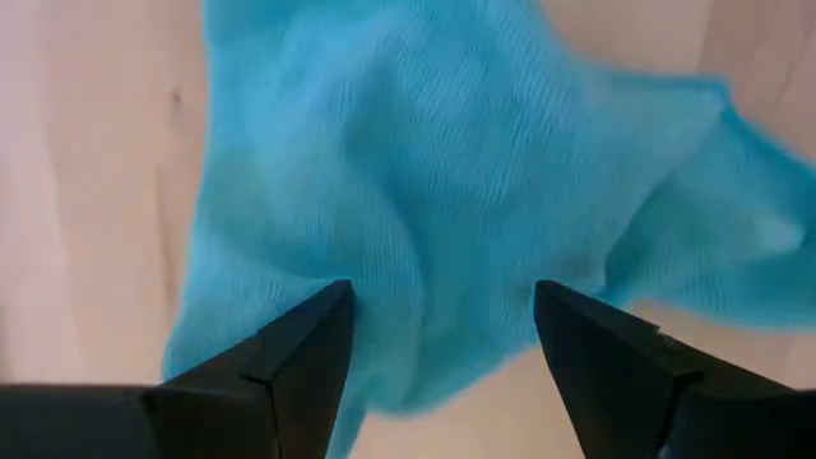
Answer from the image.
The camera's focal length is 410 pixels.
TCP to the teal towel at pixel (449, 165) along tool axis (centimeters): 2.3
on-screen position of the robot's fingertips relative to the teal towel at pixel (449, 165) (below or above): below
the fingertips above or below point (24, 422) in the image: above
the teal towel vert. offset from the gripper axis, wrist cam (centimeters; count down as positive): -3.3
